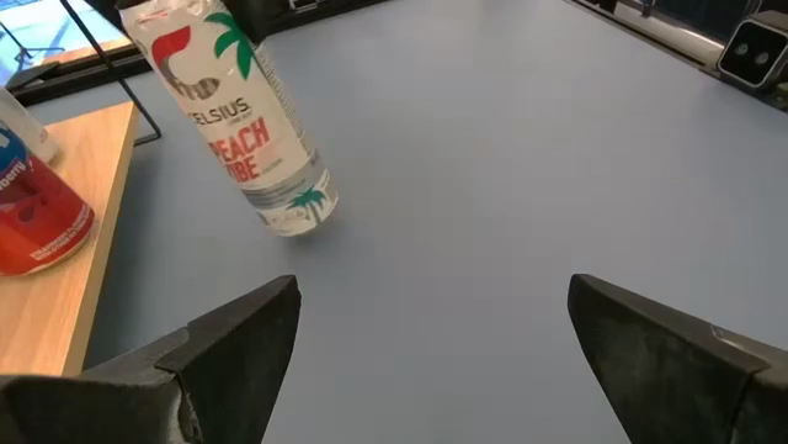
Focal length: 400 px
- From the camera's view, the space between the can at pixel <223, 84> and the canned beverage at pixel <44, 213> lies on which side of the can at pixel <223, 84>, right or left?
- left
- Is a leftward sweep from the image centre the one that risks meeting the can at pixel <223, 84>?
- yes
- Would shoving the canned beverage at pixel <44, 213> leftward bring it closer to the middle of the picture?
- no
